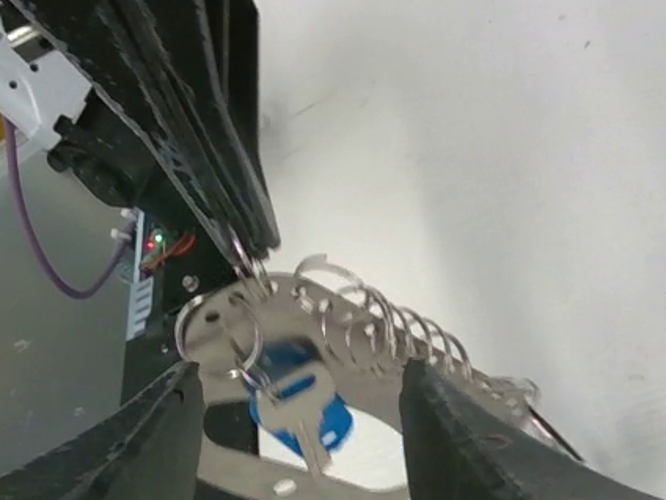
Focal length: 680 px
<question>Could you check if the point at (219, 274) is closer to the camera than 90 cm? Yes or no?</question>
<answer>Yes.</answer>
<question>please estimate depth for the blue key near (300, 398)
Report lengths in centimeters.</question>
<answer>18.5 cm.</answer>
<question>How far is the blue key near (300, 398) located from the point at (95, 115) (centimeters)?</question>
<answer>38.3 cm.</answer>
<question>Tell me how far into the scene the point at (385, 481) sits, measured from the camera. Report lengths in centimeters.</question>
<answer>37.2 cm.</answer>
